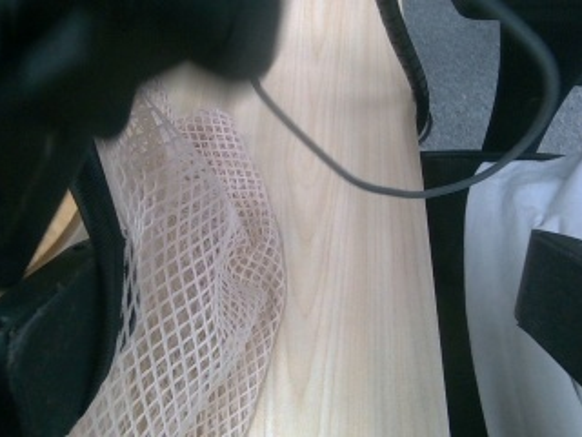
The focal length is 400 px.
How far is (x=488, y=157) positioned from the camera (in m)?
0.391

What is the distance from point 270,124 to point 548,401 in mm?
238

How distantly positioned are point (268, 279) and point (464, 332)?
13.7 centimetres

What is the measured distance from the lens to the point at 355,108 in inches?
11.10

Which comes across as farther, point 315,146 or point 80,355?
point 315,146

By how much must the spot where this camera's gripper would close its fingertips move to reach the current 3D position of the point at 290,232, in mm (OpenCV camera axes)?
(-9, 1, 126)

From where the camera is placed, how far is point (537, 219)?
0.916ft

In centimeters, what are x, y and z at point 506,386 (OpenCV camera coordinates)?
(12.7, 10.0, 23.3)

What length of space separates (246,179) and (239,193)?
0.036ft

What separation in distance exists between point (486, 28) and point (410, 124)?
1232 mm

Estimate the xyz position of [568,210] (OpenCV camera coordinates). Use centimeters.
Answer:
(19.2, -0.6, 27.3)

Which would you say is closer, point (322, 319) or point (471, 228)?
point (322, 319)

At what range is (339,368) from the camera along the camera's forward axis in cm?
20.4

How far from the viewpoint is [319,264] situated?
0.753ft

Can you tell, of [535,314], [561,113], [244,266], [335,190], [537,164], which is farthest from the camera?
[561,113]

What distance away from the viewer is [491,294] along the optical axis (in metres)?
0.259

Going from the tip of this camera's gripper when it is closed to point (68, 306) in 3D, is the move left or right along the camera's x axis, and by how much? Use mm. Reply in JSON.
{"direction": "left", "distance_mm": 44}

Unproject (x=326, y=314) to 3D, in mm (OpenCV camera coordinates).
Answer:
(19, 52, 217)

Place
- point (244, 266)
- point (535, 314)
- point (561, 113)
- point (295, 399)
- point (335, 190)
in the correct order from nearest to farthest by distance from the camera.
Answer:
point (535, 314)
point (295, 399)
point (244, 266)
point (335, 190)
point (561, 113)

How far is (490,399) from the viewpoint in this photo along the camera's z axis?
235 mm

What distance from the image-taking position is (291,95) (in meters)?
0.290

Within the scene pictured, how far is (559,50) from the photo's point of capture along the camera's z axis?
1.151 ft

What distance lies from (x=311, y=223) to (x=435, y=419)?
0.122m

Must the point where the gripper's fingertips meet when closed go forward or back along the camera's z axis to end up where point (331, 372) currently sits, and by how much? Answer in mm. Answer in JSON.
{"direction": "forward", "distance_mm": 90}

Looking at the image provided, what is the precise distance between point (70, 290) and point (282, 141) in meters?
0.220

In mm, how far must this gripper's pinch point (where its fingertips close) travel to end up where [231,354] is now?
106
